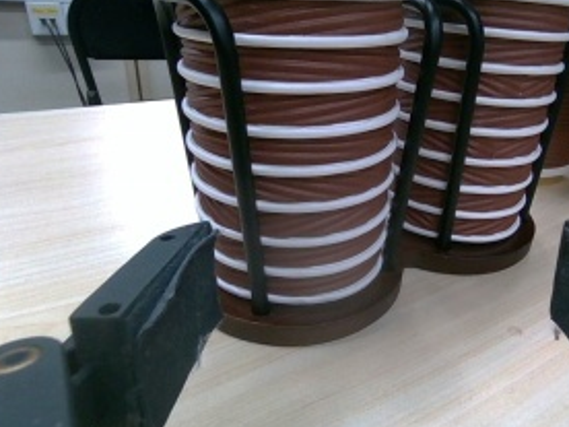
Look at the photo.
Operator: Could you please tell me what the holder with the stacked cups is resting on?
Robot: The holder is resting on a light-coloured table.
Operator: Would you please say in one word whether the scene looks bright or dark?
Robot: Bright
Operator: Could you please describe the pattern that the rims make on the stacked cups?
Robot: Horizontal white bands on brown
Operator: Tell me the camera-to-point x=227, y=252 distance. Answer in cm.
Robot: 18.4 cm.
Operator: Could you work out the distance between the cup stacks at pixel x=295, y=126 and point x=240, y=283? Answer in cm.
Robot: 7.2 cm.
